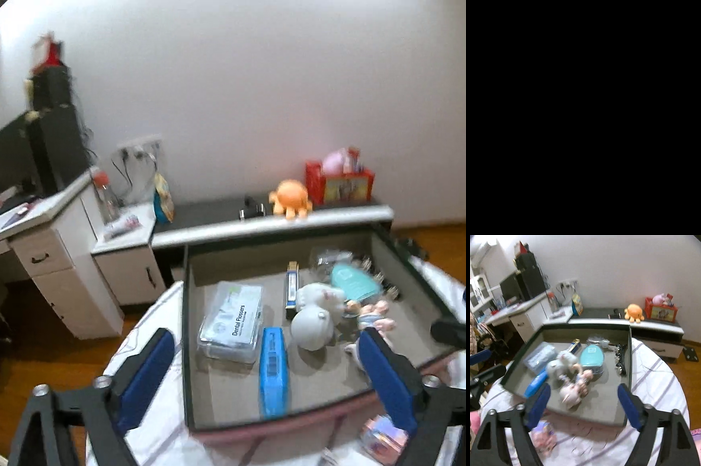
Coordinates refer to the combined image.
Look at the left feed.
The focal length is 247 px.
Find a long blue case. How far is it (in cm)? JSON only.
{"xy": [273, 366], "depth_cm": 22.5}
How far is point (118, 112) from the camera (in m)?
0.89
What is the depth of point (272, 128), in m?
1.12
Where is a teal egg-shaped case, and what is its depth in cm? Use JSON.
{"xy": [354, 280], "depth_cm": 28.4}
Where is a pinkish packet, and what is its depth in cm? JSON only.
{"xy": [384, 438], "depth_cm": 14.0}
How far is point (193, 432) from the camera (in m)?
0.14
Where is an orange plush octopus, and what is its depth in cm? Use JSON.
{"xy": [290, 198], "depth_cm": 106.9}
